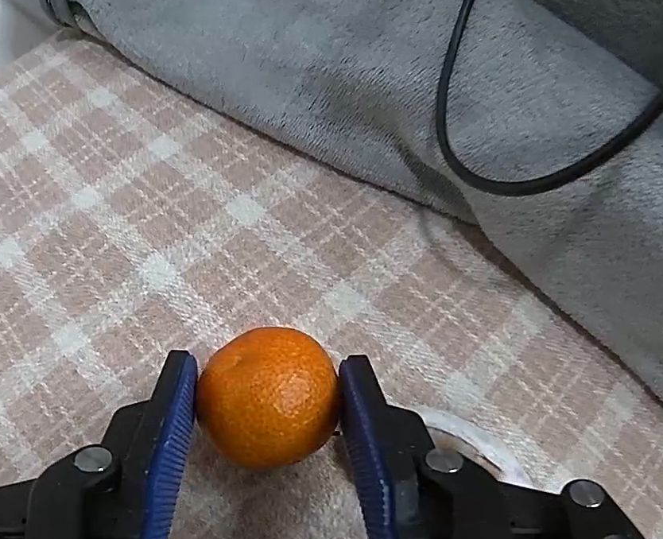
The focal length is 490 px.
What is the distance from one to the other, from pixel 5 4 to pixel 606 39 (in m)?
0.30

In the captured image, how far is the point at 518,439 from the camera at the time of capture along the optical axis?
5.60 inches

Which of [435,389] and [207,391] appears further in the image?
[435,389]

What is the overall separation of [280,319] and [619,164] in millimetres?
114

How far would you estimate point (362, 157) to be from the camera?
175 millimetres

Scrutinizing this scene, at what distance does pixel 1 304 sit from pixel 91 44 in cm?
15.3

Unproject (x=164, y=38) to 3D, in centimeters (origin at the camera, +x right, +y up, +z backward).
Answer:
(-7.2, 10.2, -19.1)

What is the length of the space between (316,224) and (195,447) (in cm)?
8.6

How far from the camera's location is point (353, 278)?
0.17m

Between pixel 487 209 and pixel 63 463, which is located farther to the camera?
pixel 487 209

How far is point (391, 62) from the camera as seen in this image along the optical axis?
151mm

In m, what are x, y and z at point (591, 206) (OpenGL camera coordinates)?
(0.076, 0.017, -0.128)

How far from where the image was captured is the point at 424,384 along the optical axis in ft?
0.49

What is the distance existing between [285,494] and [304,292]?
0.213 feet

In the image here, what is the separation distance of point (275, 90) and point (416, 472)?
14.3 cm

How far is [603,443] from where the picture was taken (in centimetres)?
14.1

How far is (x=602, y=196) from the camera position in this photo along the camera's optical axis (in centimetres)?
12.5

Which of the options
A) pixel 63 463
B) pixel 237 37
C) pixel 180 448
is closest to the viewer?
pixel 63 463

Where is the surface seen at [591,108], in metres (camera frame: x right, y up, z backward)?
(0.077, 0.045, -0.123)

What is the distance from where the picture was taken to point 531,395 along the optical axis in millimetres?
149

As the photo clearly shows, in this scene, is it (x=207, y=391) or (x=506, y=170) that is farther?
(x=506, y=170)

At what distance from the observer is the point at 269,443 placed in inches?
4.33

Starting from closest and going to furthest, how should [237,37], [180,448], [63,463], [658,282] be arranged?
[63,463]
[180,448]
[658,282]
[237,37]
